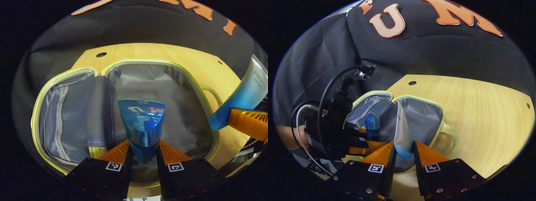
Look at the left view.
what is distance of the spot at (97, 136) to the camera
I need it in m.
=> About 0.113 m
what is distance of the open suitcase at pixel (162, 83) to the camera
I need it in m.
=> About 0.250 m
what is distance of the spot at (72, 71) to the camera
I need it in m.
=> About 0.217 m
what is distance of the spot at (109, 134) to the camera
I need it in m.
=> About 0.141 m
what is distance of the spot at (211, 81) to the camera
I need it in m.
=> About 0.324 m
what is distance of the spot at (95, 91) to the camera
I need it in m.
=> About 0.158 m
